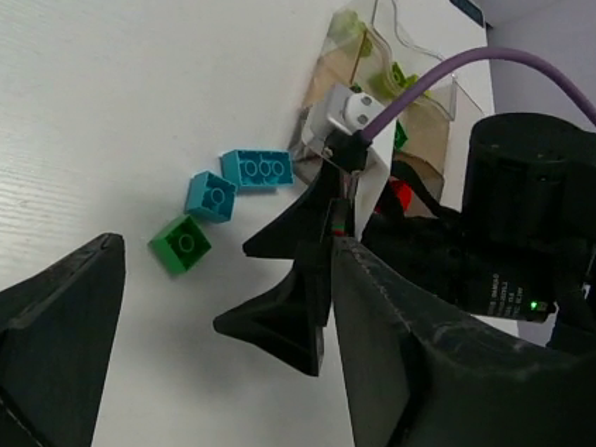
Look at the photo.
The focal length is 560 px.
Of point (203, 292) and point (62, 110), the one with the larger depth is point (203, 292).
